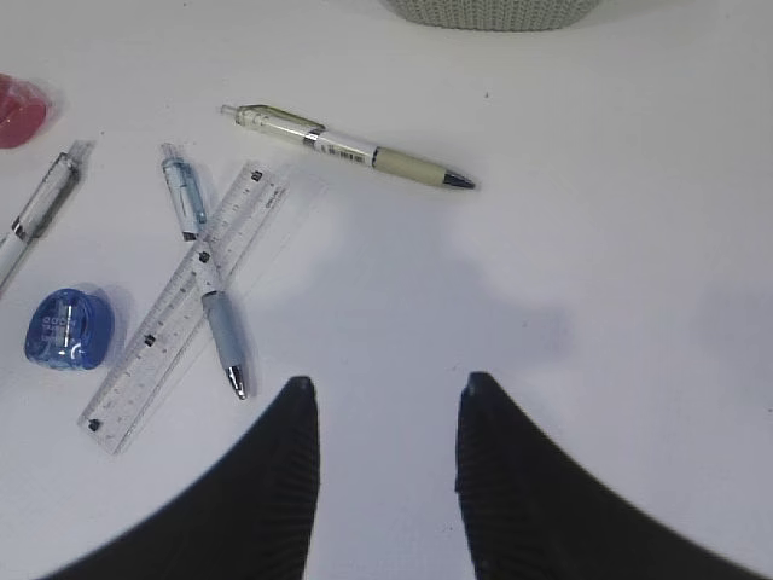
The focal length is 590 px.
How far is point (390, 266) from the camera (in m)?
0.30
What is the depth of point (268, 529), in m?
0.08
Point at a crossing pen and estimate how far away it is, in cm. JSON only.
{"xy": [204, 284], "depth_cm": 30.1}
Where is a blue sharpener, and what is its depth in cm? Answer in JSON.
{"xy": [69, 328], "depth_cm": 29.7}
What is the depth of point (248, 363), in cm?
29.7
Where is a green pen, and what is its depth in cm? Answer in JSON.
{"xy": [349, 149], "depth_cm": 31.4}
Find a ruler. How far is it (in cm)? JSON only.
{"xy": [181, 307], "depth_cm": 30.6}
